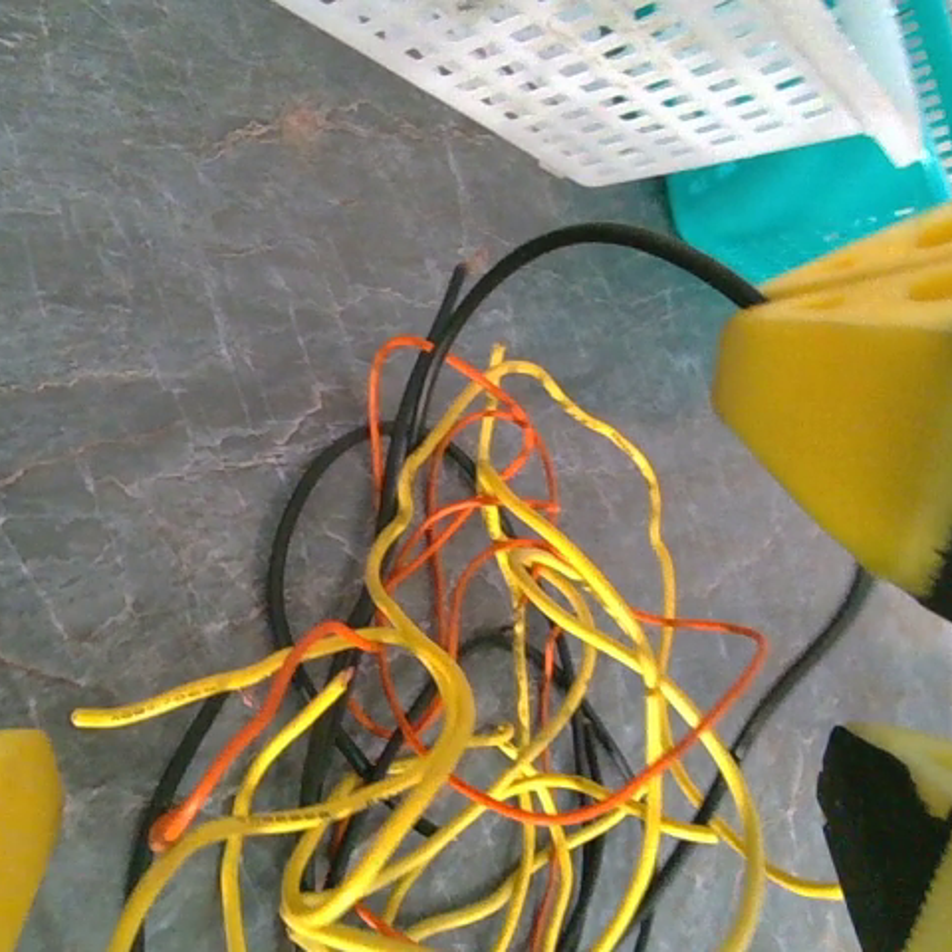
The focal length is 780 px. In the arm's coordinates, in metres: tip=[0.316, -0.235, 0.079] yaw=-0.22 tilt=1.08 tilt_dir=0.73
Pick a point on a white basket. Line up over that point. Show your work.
White basket: at (617, 90)
Going straight down, the gripper lands at: (168, 766)
Offset right in the image ~ 0.085 m
Offset up in the image ~ 0.175 m
Image right, in the arm's axes = (cos(yaw), sin(yaw)) = (cos(-0.22), sin(-0.22)) = (0.976, -0.218)
Image up, in the arm's axes = (-sin(yaw), cos(yaw)) = (0.218, 0.976)
Move = offset right * image right + offset up * image up = 0.085 * (0.976, -0.218) + 0.175 * (0.218, 0.976) = (0.121, 0.152) m
New position = tip + move = (0.316, -0.235) + (0.121, 0.152) = (0.437, -0.083) m
Length of the move = sqrt(0.121**2 + 0.152**2) = 0.194 m
Lined up before the move (within 0.02 m)? 0.194 >= 0.02, so no
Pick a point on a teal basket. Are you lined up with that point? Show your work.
Teal basket: at (772, 213)
Going straight down, the gripper lands at: (168, 766)
Offset right in the image ~ 0.217 m
Offset up in the image ~ 0.209 m
Image right, in the arm's axes = (cos(yaw), sin(yaw)) = (cos(-0.22), sin(-0.22)) = (0.976, -0.218)
Image up, in the arm's axes = (-sin(yaw), cos(yaw)) = (0.218, 0.976)
Move = offset right * image right + offset up * image up = 0.217 * (0.976, -0.218) + 0.209 * (0.218, 0.976) = (0.257, 0.157) m
New position = tip + move = (0.316, -0.235) + (0.257, 0.157) = (0.573, -0.078) m
Length of the move = sqrt(0.257**2 + 0.157**2) = 0.301 m
Lined up (within 0.02 m)? 0.301 >= 0.02, so no
